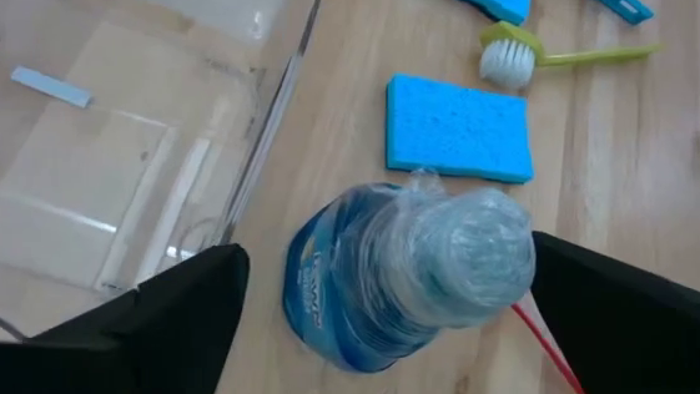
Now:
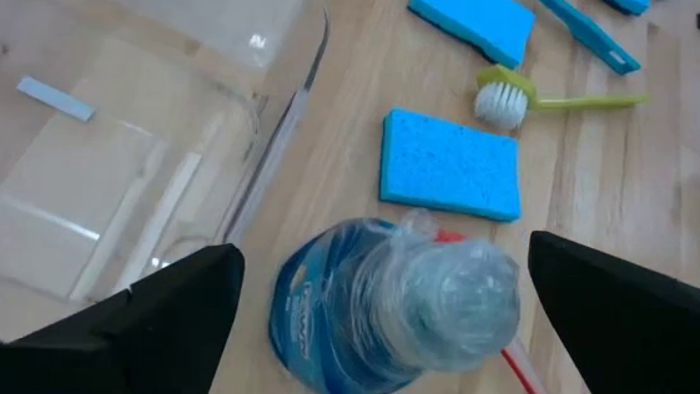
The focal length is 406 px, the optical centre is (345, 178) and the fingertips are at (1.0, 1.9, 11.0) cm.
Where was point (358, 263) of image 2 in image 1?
[364, 225]
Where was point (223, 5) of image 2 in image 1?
out of view
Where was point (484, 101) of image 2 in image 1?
[490, 61]
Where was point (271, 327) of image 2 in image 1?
[285, 302]
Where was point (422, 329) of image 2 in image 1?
[433, 285]
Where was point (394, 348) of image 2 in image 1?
[406, 308]
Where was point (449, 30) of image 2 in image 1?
out of view
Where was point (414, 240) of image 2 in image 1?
[421, 197]
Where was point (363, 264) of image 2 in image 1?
[370, 226]
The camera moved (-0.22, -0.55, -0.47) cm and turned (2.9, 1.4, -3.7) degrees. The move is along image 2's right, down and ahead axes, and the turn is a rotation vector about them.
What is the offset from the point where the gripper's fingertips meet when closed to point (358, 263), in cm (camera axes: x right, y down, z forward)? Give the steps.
In image 1: (364, 225)
Lens distortion: small
Corrected for the turn = (364, 225) rotated by (-2.9, -1.4, 3.7) degrees = (350, 247)
Disparity in y = 247 − 263 = -16 px
Pixels from centre = 247 − 178 = 69 px
Depth = (focal length × move down − pixels from centre × move ahead) / disparity = (406 × (-0.55) − 69 × (-0.47)) / (-16) = (-223.3 − (-32.43)) / (-16) = -190.87 / (-16) = 11.9 cm
Right of the camera = (x − centre x) × depth / focal length = (358 − 345) × 11.9 / 406 = 0.4 cm
Down from the camera = (y − centre y) × depth / focal length = (263 − 178) × 11.9 / 406 = 2.5 cm
Offset = (right, down, depth) − fingertips = (0.4, 2.5, 11.9) − (1.0, 1.9, 11.0) = (-0.6, 0.6, 0.9) cm
If I closed now, would that point be between the fingertips? maybe
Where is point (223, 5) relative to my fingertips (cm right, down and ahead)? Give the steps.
In image 1: out of view, so can't triangulate
Depth ≈ 27.2 cm
Right of the camera = (x − centre x) × depth / focal length = (223 − 345) × 27.2 / 406 = -8.2 cm
Down from the camera = (y − centre y) × depth / focal length = (5 − 178) × 27.2 / 406 = -11.6 cm
Offset = (right, down, depth) − fingertips = (-8.2, -11.6, 27.2) − (1.0, 1.9, 11.0) = (-9.2, -13.5, 16.2) cm
If I closed now, would that point be between the fingertips? no
